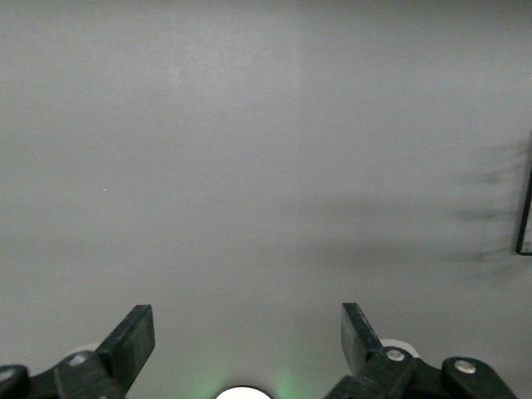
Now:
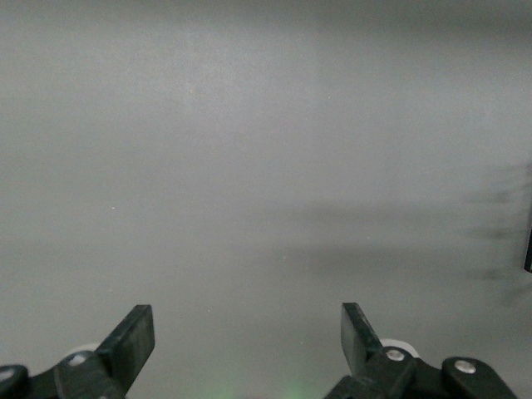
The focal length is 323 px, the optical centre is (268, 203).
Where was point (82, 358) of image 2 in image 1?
on the gripper
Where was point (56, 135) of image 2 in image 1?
[49, 118]
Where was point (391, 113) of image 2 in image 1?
[377, 92]
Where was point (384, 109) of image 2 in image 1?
[369, 88]
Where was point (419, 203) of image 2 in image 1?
[406, 184]
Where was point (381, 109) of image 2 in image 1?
[367, 88]
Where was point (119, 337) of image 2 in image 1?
on the gripper
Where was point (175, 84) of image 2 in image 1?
[161, 66]
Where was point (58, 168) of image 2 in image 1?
[51, 151]
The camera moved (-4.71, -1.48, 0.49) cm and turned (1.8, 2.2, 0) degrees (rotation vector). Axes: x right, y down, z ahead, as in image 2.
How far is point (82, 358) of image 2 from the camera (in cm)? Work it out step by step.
Match in image 1: it moves with the camera, so can't triangulate
Depth by eye ≈ 10.6 cm
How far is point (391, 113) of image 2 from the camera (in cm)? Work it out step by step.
Match in image 1: (377, 92)
Lens distortion: small
Corrected for the turn = (377, 92) rotated by (-1.8, -2.2, 0) degrees = (362, 104)
Parallax in x = 362 − 391 = -29 px
Pixels from centre = 362 − 268 = 94 px
Depth = (focal length × move right − pixels from centre × move ahead) / parallax = (323 × (-4.71) − 94 × 0.49) / (-29) = (-1521.33 − 46.06) / (-29) = -1567.39 / (-29) = 54.0 cm
